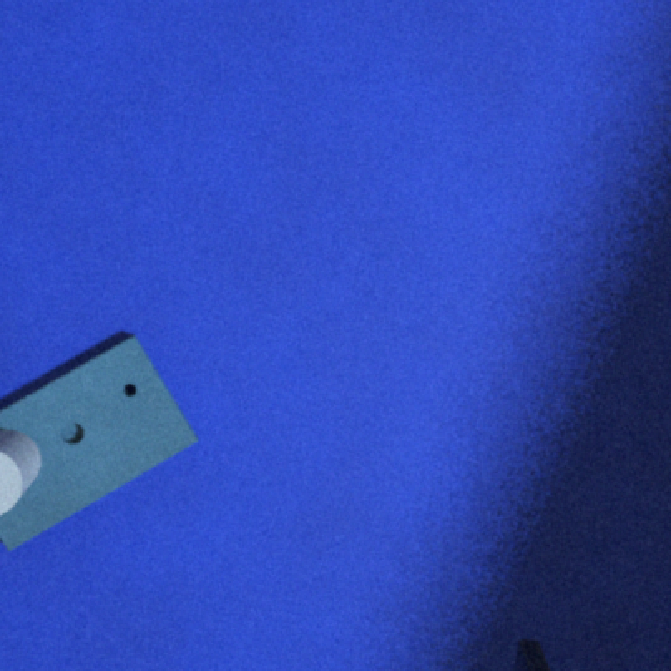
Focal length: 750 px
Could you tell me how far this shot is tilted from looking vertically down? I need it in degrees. 11
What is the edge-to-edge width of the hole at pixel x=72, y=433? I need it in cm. 0.9
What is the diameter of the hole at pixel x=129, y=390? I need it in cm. 0.5
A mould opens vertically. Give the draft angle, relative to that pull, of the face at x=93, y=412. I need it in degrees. 90
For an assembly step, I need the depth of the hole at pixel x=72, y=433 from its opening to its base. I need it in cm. 0.5
